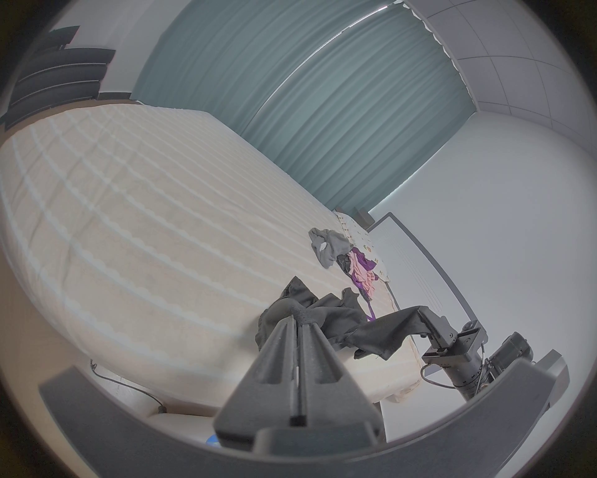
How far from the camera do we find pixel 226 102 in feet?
3.90

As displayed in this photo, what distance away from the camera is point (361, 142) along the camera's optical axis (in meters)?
1.47

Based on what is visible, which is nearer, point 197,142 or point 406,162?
point 197,142

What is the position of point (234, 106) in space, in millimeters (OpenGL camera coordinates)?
(-619, 1283, -1226)

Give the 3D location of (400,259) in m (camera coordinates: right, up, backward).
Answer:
(0.886, -0.181, -1.245)

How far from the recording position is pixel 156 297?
0.19 metres

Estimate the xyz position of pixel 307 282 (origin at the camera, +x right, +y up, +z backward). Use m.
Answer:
(0.030, -0.142, -0.512)

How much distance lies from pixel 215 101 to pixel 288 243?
1678 mm

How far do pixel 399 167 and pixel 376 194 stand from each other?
435mm

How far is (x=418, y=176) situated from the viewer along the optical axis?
1560 mm

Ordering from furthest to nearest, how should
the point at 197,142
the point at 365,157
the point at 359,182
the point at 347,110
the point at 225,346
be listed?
the point at 359,182
the point at 365,157
the point at 347,110
the point at 197,142
the point at 225,346

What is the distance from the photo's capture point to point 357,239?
1.23 meters

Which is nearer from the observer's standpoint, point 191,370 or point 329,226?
point 191,370

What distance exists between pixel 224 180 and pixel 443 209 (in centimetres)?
170.0

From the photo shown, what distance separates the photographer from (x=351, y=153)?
155.4 cm

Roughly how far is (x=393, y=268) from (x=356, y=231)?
18.15 inches

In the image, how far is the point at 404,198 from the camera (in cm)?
160.2

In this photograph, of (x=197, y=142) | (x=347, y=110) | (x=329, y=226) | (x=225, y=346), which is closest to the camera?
(x=225, y=346)

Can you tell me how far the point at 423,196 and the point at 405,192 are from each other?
264 mm

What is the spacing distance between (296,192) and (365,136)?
1.06m

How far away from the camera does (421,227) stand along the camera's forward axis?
49.44 inches

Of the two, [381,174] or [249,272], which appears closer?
[249,272]

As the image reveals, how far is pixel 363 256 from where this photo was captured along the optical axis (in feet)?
2.76
